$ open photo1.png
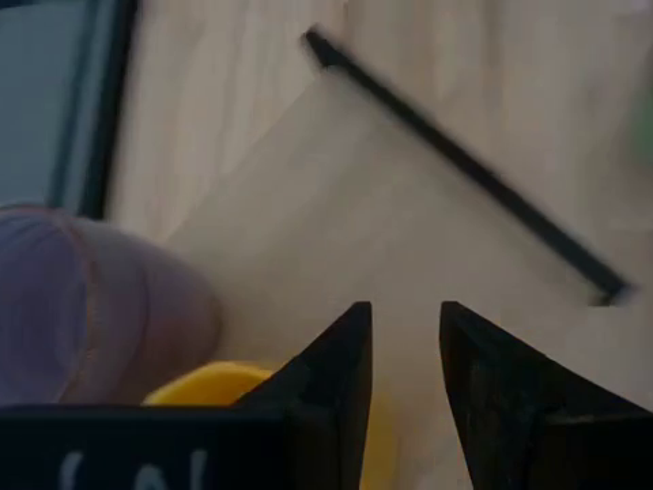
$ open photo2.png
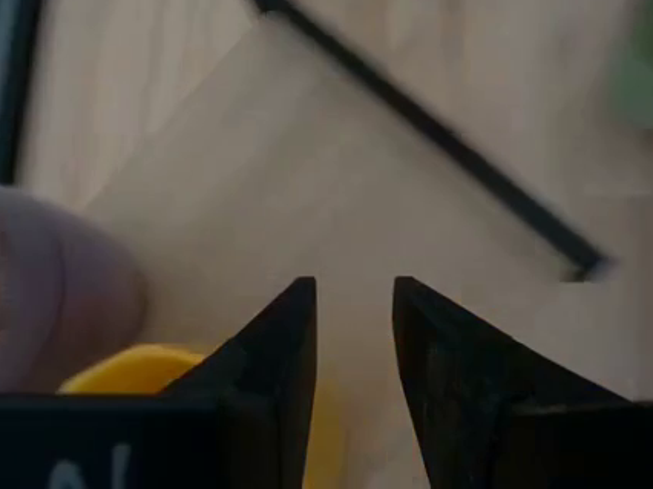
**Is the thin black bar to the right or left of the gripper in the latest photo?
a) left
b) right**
b

